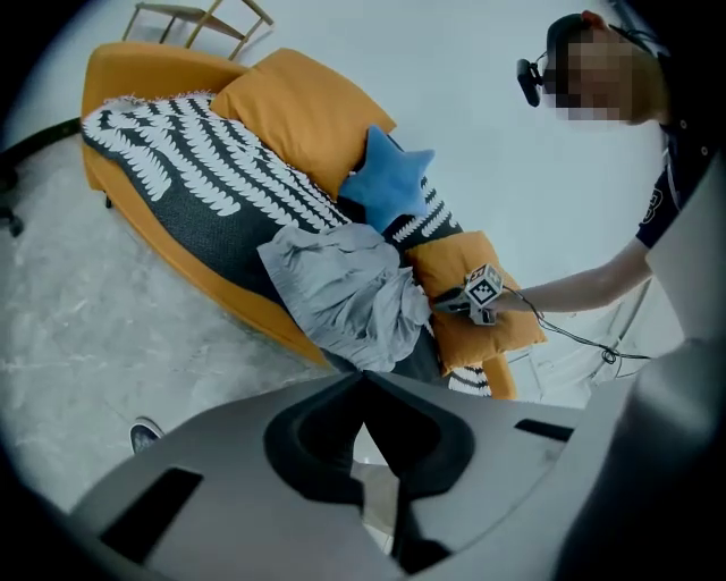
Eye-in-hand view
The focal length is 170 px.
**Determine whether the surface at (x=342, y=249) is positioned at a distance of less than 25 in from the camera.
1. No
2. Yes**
2. Yes

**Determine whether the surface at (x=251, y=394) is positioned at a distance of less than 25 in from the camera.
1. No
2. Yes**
2. Yes

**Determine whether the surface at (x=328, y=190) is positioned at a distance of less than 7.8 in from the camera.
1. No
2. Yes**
1. No

